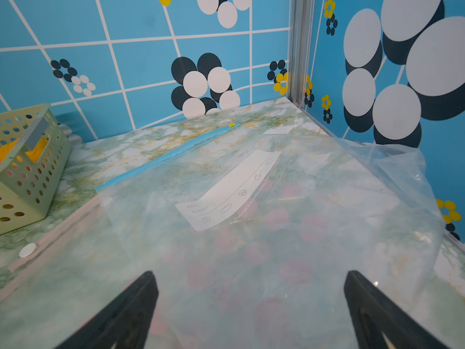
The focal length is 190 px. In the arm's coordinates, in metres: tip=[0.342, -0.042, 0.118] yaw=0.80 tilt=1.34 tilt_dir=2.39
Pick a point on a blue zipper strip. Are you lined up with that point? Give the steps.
Blue zipper strip: at (168, 156)
Going straight down, the gripper lands at: (255, 340)
Gap right in the image ~ -0.152 m
Gap up in the image ~ 0.245 m
Image right, in the arm's axes = (cos(yaw), sin(yaw)) = (cos(0.80), sin(0.80)) = (0.697, 0.717)
Image up, in the arm's axes = (-sin(yaw), cos(yaw)) = (-0.717, 0.697)
Move = gap right * image right + gap up * image up = -0.152 * (0.697, 0.717) + 0.245 * (-0.717, 0.697) = (-0.282, 0.062) m
New position = tip + move = (0.342, -0.042) + (-0.282, 0.062) = (0.060, 0.020) m
Distance to move = sqrt((-0.282)**2 + 0.062**2) = 0.289 m
Lined up (within 0.02 m)? 0.289 >= 0.02, so no
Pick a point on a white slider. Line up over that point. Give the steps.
White slider: at (28, 250)
Going straight down, the gripper lands at: (255, 340)
Gap right in the image ~ -0.277 m
Gap up in the image ~ 0.082 m
Image right, in the arm's axes = (cos(yaw), sin(yaw)) = (cos(0.80), sin(0.80)) = (0.697, 0.717)
Image up, in the arm's axes = (-sin(yaw), cos(yaw)) = (-0.717, 0.697)
Move = gap right * image right + gap up * image up = -0.277 * (0.697, 0.717) + 0.082 * (-0.717, 0.697) = (-0.252, -0.141) m
New position = tip + move = (0.342, -0.042) + (-0.252, -0.141) = (0.090, -0.183) m
Distance to move = sqrt((-0.252)**2 + (-0.141)**2) = 0.289 m
Lined up before moving (within 0.02 m)? 0.289 >= 0.02, so no
